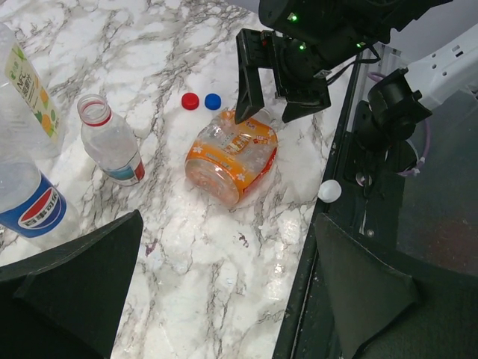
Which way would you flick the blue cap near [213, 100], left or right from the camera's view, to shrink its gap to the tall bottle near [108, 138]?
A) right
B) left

B) left

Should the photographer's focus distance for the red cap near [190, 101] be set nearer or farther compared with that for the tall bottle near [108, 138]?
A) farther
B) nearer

A) farther

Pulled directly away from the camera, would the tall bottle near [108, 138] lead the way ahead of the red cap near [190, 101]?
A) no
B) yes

A) no

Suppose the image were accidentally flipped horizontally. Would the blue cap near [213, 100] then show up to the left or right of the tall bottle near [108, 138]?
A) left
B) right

A) left

